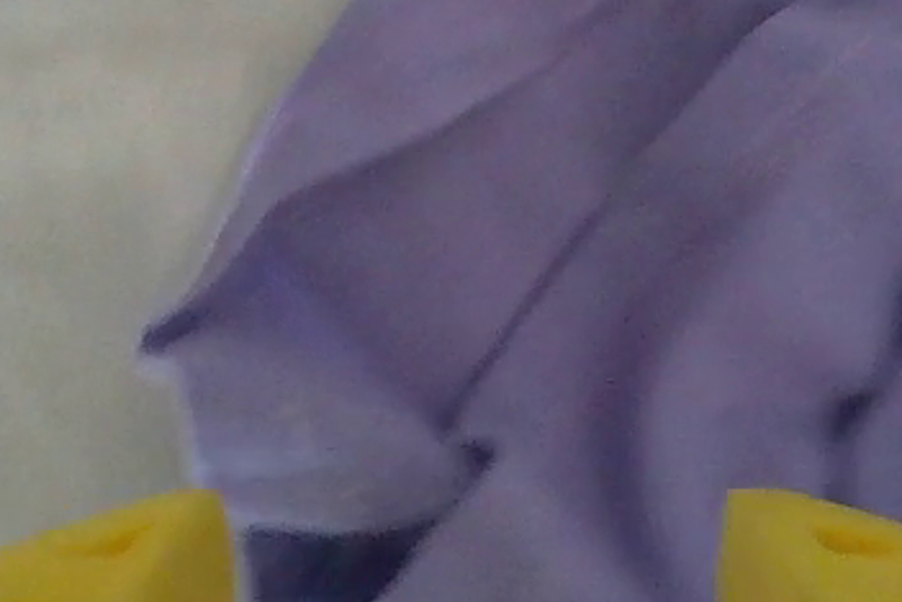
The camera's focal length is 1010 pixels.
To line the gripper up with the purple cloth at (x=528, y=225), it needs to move 0.011 metres to the right.
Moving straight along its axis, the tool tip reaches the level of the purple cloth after 0.095 metres.
